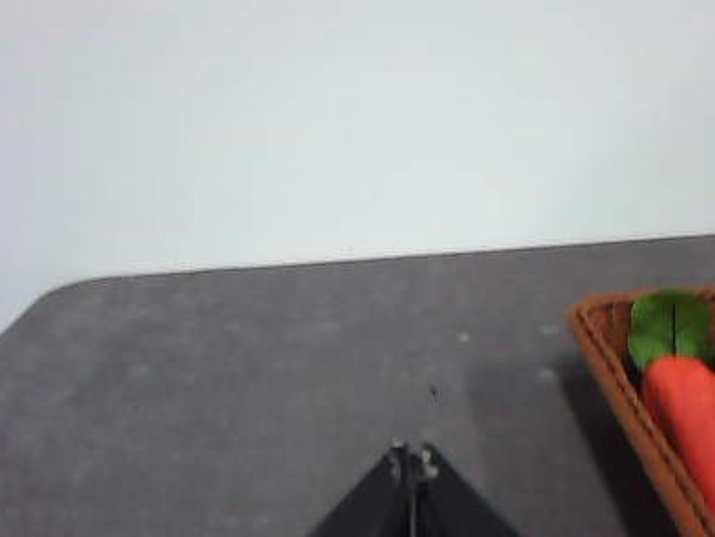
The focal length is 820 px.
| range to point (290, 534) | 40.3 cm |
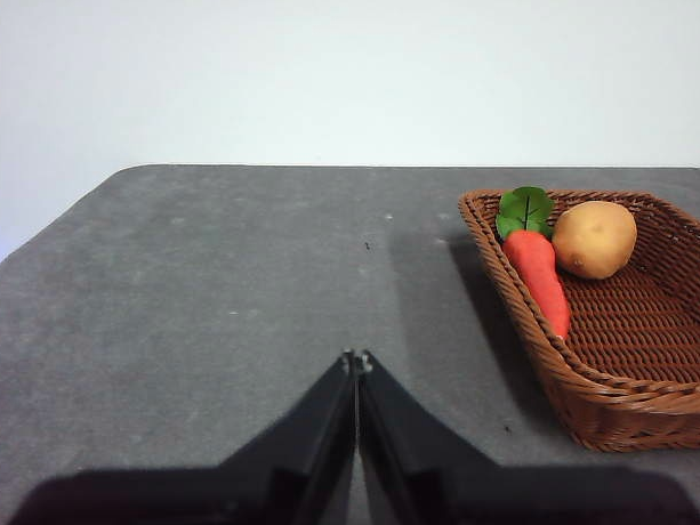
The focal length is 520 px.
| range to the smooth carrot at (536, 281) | 38.0 cm |
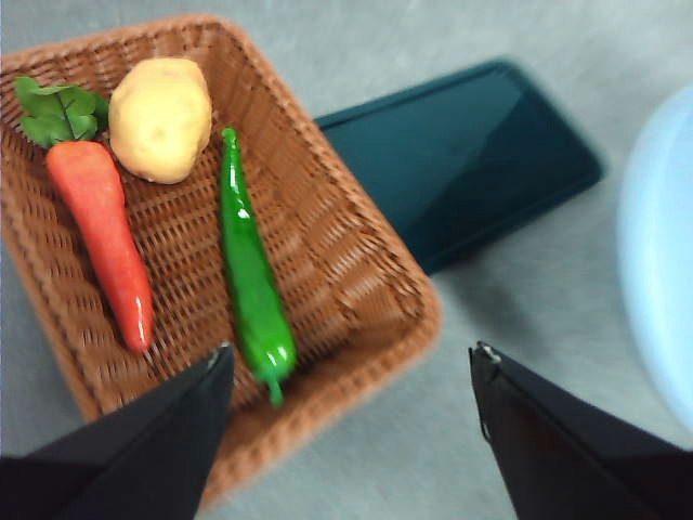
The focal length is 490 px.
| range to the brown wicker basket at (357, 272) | 33.0 cm |
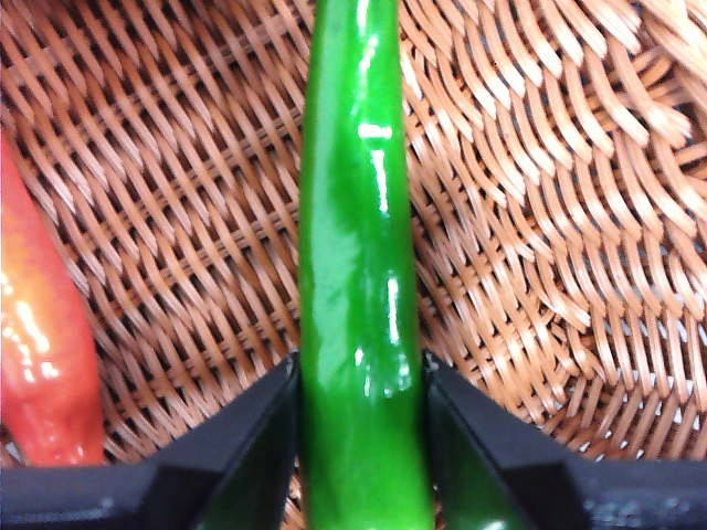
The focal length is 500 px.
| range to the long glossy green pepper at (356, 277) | 10.4 cm |
